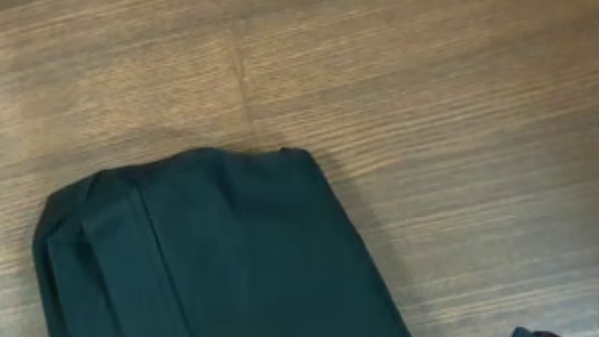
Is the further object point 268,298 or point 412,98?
point 412,98

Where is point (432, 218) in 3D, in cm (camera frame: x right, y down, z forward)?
(7.1, 2.7, 37.2)

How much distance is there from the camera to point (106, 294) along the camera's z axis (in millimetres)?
308

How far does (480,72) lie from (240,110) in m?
0.14

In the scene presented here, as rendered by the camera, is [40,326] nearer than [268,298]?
No

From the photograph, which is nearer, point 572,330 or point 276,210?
point 276,210

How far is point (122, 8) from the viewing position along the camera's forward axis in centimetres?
36.6

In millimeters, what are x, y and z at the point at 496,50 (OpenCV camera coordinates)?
(110, -68, 383)

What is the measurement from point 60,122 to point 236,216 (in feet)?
0.40

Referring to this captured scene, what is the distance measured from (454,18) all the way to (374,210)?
120mm

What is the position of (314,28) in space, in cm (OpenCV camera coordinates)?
(0.8, -8.1, 37.5)

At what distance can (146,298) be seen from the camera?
0.31 metres

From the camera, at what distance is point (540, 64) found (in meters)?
0.38

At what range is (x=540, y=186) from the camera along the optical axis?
0.38 m

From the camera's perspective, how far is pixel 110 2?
36.6cm

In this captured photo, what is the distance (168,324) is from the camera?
0.31 meters

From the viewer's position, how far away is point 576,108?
0.38 metres

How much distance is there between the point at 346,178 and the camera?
0.37m

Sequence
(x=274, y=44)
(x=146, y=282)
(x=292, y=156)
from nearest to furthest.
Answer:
1. (x=146, y=282)
2. (x=292, y=156)
3. (x=274, y=44)

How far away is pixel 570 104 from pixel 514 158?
45mm

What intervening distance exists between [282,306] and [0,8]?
0.24 metres

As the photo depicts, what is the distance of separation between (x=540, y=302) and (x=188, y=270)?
0.630 feet

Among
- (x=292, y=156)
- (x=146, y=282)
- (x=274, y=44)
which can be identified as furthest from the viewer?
(x=274, y=44)
